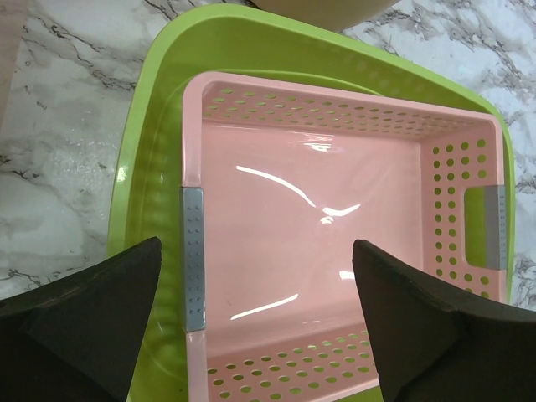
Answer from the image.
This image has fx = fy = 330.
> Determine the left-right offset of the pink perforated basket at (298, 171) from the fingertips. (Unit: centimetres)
3.3 centimetres to the right
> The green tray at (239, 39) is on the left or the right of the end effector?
left
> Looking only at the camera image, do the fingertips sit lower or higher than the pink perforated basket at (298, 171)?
lower
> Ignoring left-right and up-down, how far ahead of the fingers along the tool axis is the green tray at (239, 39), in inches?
5.2 inches
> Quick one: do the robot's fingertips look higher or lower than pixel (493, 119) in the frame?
lower
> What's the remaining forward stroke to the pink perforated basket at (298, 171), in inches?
5.5 inches
